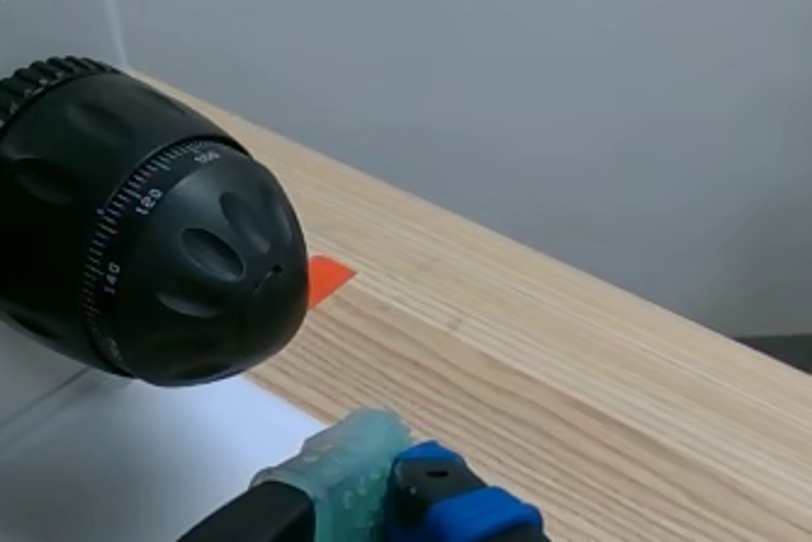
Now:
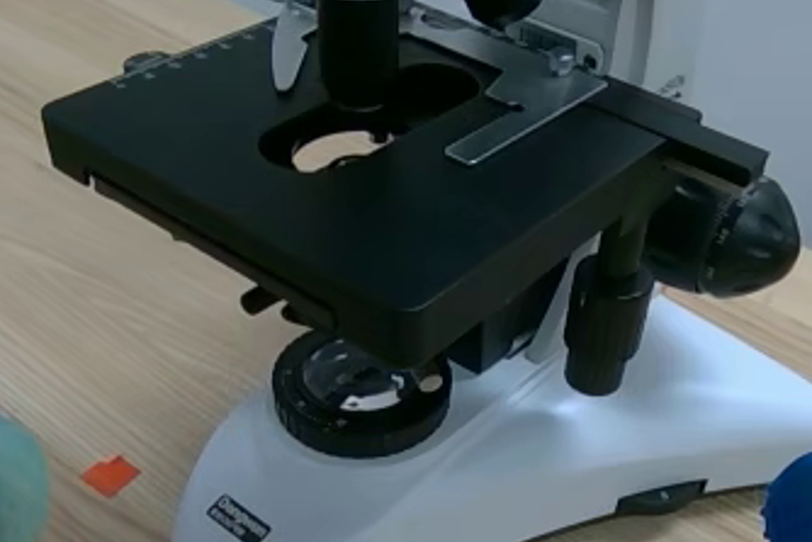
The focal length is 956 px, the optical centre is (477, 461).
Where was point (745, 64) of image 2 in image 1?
[545, 16]
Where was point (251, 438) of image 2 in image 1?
out of view
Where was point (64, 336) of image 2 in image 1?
out of view
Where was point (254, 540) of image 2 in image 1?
out of view
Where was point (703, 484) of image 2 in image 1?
out of view
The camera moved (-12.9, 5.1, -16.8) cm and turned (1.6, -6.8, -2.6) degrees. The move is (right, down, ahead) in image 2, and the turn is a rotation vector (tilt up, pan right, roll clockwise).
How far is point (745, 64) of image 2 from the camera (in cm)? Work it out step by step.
In image 1: (545, 16)
Lens distortion: small
Without the rotation = (545, 16) rotated by (-1.6, 6.8, 2.6) degrees = (679, 47)
Shift in x = 679 - 745 = -66 px
Pixels from centre = 679 - 477 = 202 px
Depth = (focal length × move right - pixels from centre × move ahead) / shift = (956 × (-12.9) - 202 × (-16.8)) / (-66) = (-12332.4 - (-3393.6)) / (-66) = -8938.8 / (-66) = 135.4 cm
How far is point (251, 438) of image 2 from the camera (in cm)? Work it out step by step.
In image 1: out of view, so can't triangulate
Estimated depth ≈ 34.6 cm
